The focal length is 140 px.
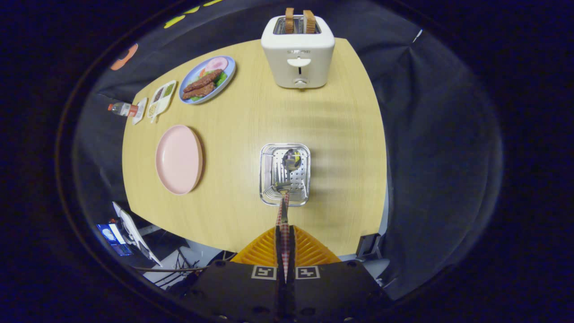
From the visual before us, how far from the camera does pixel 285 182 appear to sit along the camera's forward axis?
0.305m

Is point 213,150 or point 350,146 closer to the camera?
point 350,146

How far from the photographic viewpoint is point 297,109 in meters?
0.310

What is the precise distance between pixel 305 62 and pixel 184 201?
513 millimetres

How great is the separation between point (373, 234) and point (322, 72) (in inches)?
17.98

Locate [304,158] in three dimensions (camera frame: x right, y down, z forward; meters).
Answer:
(0.028, -0.017, 0.300)

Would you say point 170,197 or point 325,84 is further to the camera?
point 170,197

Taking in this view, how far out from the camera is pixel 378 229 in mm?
291

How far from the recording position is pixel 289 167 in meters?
0.304

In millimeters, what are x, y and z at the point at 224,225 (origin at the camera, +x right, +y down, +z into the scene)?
(-181, 189, 330)

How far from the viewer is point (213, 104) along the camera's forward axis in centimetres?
32.6

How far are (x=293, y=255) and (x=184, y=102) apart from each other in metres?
0.477

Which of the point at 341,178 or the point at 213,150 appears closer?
the point at 341,178

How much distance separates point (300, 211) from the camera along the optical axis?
0.312 meters

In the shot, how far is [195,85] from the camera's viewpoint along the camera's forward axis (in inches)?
11.12

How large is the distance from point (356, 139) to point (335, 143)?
51 millimetres

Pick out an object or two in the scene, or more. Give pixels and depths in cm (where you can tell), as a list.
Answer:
- bench (242, 210): 32.3 cm
- toaster (297, 50)
- fork (282, 210)
- wire cutlery holder (284, 173)
- small divided tray (161, 98)

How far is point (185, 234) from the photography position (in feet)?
1.156
